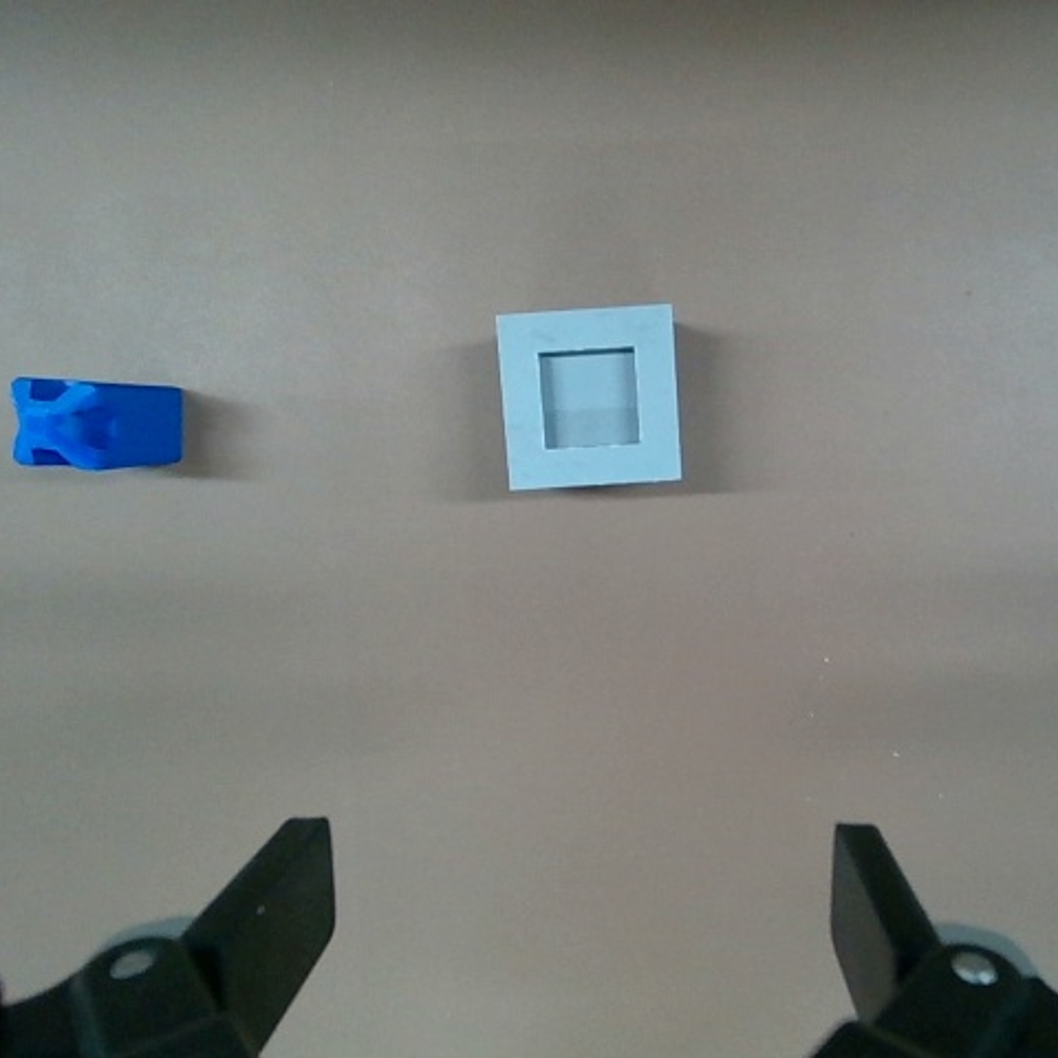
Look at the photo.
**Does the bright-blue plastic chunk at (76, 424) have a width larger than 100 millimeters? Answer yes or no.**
no

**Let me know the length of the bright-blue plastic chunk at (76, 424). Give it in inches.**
3.3

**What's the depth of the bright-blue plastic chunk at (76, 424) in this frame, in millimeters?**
435

